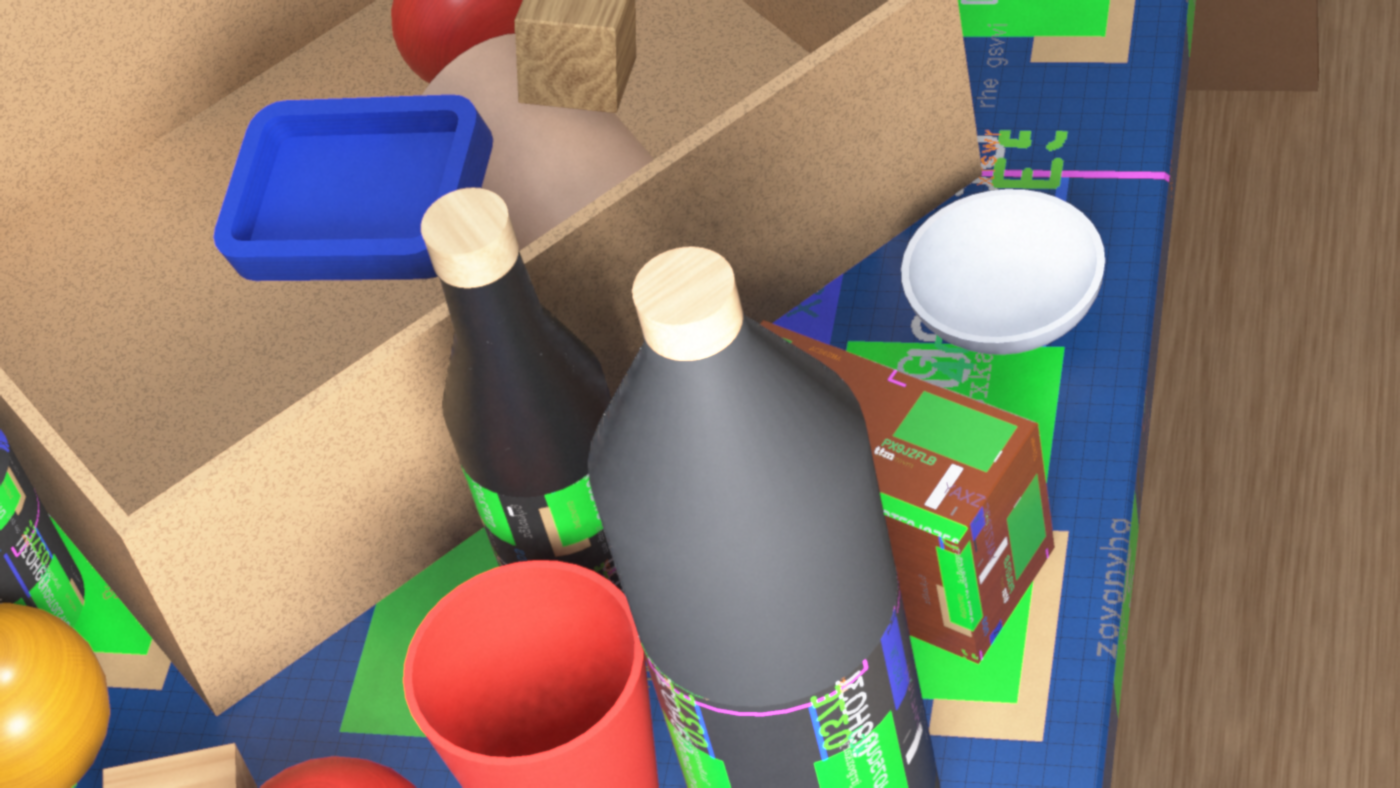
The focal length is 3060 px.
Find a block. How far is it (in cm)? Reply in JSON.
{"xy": [575, 52], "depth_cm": 124.5}
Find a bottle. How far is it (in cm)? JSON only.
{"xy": [755, 549], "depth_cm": 92.1}
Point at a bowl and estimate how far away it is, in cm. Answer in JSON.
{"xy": [1003, 271], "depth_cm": 128.0}
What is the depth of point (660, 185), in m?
1.193
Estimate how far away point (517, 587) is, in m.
1.102
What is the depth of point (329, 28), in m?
1.446
